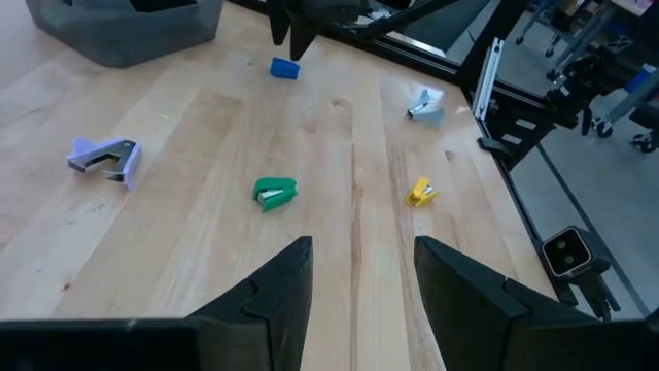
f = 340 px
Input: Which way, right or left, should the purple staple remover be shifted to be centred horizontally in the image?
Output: right
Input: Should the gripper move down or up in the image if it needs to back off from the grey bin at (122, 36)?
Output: down
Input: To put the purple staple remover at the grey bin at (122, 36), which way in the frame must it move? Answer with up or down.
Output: up
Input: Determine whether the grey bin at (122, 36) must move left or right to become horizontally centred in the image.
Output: right
